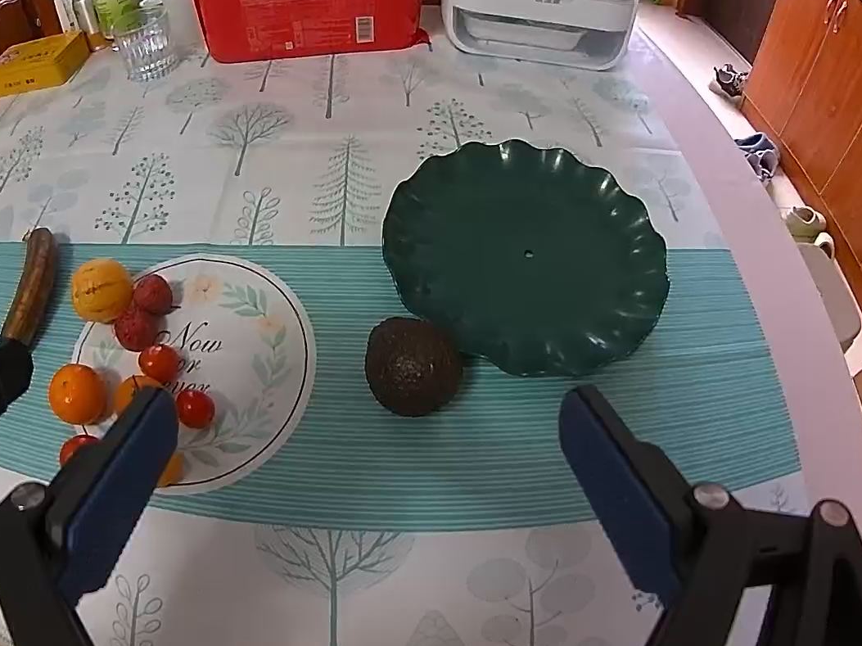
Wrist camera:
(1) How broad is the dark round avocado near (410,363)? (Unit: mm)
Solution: 60
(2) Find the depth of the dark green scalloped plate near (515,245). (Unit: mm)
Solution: 403
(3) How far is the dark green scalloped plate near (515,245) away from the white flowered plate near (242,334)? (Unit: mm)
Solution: 230
